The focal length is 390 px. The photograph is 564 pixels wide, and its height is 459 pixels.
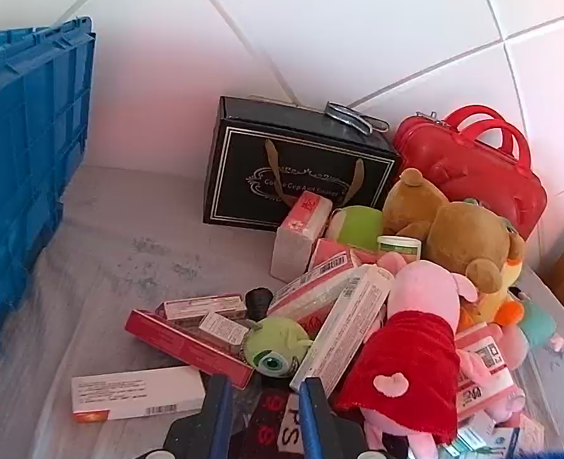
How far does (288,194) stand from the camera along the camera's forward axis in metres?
0.591

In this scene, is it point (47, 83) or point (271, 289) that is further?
point (271, 289)

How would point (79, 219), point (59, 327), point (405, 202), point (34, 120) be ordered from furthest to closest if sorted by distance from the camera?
point (79, 219) > point (405, 202) > point (59, 327) > point (34, 120)

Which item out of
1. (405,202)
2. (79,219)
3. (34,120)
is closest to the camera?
(34,120)

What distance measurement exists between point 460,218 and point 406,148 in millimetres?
201

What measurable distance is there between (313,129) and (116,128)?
0.347 m

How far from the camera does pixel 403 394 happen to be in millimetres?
268

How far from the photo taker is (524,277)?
0.769m

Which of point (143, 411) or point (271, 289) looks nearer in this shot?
point (143, 411)

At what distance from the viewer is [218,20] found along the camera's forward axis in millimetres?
542

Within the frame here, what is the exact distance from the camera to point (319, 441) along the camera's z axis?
0.082 meters

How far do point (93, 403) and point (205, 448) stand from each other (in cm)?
29.9

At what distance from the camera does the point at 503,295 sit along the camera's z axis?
19.13 inches

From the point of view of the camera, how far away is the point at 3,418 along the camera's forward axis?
274mm

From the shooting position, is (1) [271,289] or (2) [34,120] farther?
(1) [271,289]

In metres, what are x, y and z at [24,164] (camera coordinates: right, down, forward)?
(-0.226, -0.066, 0.286)

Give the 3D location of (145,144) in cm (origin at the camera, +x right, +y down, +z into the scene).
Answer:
(-24.1, -16.0, 65.7)

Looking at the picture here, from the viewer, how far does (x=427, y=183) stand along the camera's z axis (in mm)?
472

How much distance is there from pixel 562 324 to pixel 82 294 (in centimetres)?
90.5

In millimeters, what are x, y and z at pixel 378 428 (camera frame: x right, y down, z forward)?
(85, 165, 289)

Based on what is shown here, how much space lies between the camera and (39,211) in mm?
344

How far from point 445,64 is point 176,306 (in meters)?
0.594

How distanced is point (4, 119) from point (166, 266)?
314 mm
